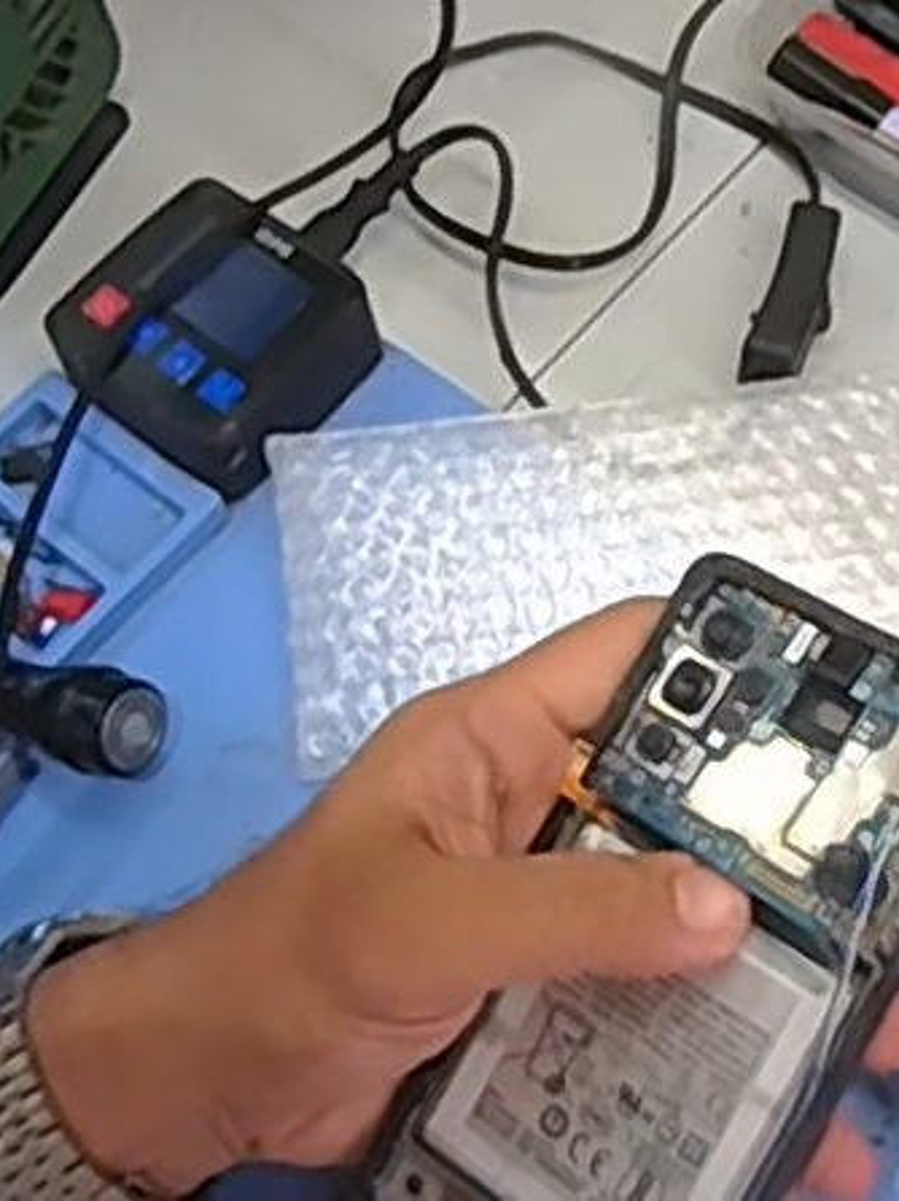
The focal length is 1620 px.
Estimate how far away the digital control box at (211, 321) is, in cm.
46.0
